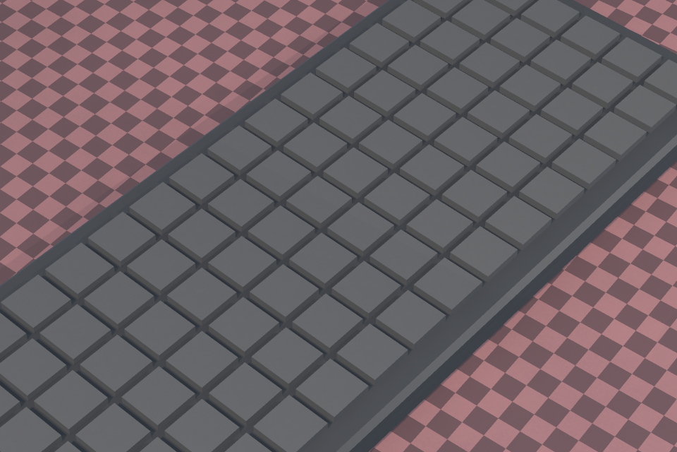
(1) Estimate the camera's range to the keyboard near (338, 236). Use a full sentence.
Solution: Looking through the camera, the keyboard near (338, 236) is about 54.4 cm away.
(2) Please estimate how far the spot at pixel (130, 207) lies from the keyboard near (338, 236). Use a full sentence.
Solution: The spot at pixel (130, 207) and the keyboard near (338, 236) are 7.2 cm apart.
(3) Report the depth value at the spot at pixel (130, 207). Use a full sentence.
Solution: From where the picture was taken, the spot at pixel (130, 207) is about 55.2 cm away.
(4) I need to know: is the spot at pixel (595, 236) nearer the camera than the spot at pixel (7, 436) is? True or false?
Solution: False
(5) what depth is the spot at pixel (340, 85) at
Tell me briefly.
Solution: The depth of the spot at pixel (340, 85) is 59.6 cm.
(6) Estimate, in the real 3D scene, the distance from the spot at pixel (595, 236) to the spot at pixel (349, 395). Use a full sentence.
Solution: A string stretched from the spot at pixel (595, 236) to the spot at pixel (349, 395) would measure 11.9 cm.
(7) Find the distance between the spot at pixel (618, 243) and the camera. Use a full sentence.
Solution: The picture puts the spot at pixel (618, 243) at a depth of 56.4 cm.
